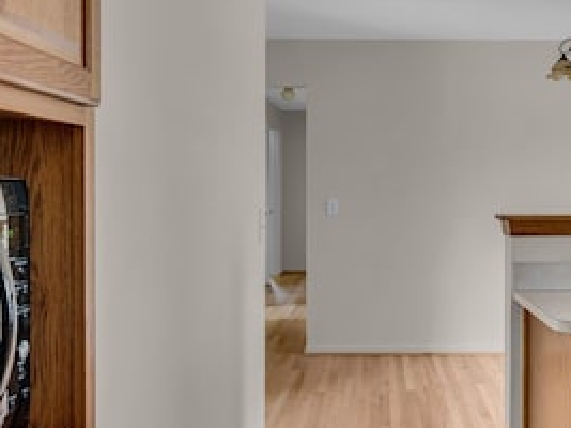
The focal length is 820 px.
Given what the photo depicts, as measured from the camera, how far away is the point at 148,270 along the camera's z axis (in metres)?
1.62

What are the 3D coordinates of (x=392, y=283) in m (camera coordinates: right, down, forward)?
(0.81, 0.52, 6.10)

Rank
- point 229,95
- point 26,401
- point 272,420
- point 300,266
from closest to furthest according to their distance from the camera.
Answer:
point 26,401 < point 229,95 < point 272,420 < point 300,266

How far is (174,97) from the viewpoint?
1.80 meters

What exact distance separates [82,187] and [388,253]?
5.00 metres

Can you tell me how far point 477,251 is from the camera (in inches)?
237

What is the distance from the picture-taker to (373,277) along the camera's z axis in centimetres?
612

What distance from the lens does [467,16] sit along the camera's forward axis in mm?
5238

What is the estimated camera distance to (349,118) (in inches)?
240

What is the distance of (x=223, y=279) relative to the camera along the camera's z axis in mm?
2331

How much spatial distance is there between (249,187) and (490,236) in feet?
11.9

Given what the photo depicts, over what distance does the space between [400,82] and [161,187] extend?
15.0 ft

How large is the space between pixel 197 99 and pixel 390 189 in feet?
13.7

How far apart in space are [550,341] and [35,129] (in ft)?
5.82

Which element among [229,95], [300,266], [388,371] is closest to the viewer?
[229,95]

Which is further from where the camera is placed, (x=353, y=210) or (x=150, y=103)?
(x=353, y=210)

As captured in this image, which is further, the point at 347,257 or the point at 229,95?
the point at 347,257

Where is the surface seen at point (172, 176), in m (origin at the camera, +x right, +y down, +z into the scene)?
(-0.24, -0.08, 1.79)

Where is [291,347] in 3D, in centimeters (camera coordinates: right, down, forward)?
(6, 102, 634)

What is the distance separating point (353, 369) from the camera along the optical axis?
5627 millimetres

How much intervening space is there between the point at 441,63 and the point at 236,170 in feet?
12.6

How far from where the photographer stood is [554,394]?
2.41 metres

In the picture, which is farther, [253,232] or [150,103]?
[253,232]
